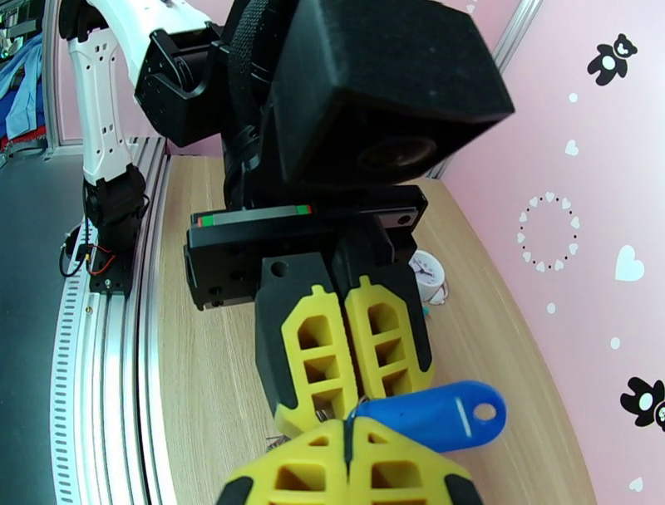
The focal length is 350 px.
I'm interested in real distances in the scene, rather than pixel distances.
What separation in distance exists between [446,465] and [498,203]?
0.819 m

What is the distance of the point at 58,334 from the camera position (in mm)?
338

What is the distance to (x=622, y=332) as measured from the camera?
472mm

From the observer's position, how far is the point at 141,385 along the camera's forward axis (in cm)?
35.9

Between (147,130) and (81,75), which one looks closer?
(81,75)

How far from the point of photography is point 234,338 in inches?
17.73

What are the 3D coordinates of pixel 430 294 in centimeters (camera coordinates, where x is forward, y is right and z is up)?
(60.5, 15.1, -5.8)

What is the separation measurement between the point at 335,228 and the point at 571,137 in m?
0.710

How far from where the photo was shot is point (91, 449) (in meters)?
0.272

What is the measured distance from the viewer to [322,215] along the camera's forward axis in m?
0.128

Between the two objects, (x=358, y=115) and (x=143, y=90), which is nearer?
(x=358, y=115)

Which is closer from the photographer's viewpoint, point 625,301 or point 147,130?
point 625,301

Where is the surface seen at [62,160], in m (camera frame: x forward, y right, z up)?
(0.520, -0.602, 0.215)

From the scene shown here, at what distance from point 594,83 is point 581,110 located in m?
0.078

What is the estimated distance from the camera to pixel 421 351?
120mm

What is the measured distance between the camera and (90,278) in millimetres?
405

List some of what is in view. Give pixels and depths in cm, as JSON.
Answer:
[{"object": "blue key", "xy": [436, 415], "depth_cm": 8.6}]

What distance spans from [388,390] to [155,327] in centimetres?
40.5
